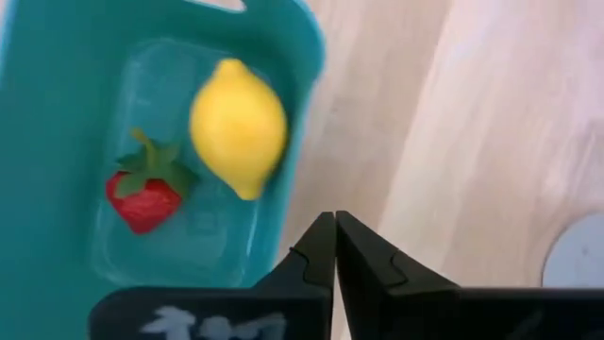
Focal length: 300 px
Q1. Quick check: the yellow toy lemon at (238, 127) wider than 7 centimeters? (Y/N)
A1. N

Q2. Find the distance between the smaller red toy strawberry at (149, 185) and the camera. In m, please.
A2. It's roughly 0.140 meters from the lens.

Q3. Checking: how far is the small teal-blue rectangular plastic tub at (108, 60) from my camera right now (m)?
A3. The small teal-blue rectangular plastic tub at (108, 60) sits about 0.141 meters away.

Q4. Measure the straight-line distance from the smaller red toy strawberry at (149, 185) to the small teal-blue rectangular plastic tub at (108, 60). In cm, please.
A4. 6.2 centimeters

